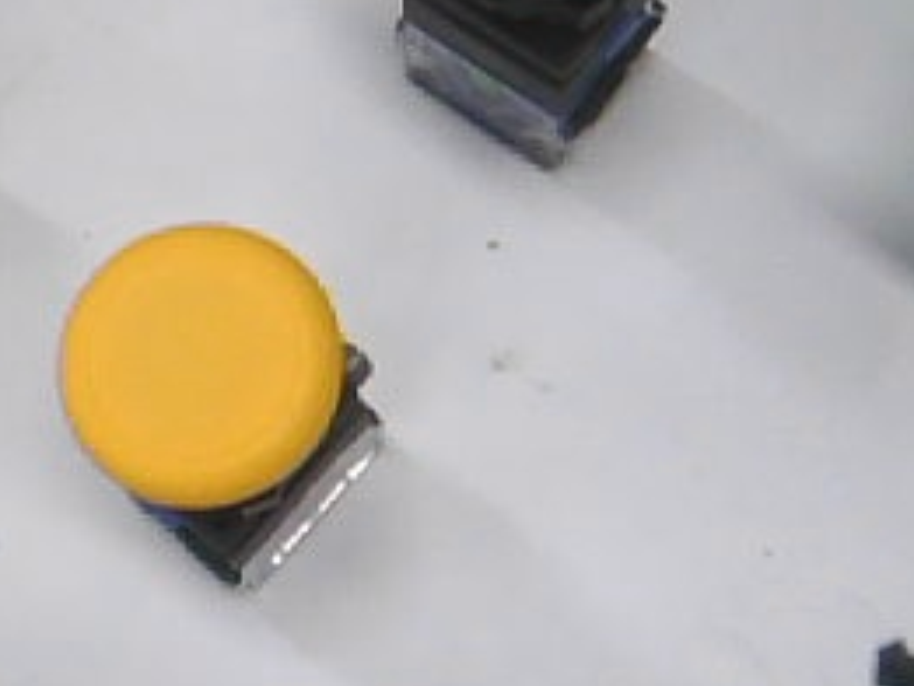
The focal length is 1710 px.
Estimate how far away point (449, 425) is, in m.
0.294
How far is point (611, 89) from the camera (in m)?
0.294
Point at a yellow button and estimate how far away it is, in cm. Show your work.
Position in the image: (204, 365)
Edge pixels: (71, 421), (331, 310)
Apparent size = sqrt((331 - 71)**2 + (421 - 310)**2) = 283 px
Actual size ~ 3.7 cm
Depth = focal length * actual size / apparent size = 1710 * 3.7 / 283 = 22.4 cm
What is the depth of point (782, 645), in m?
0.279
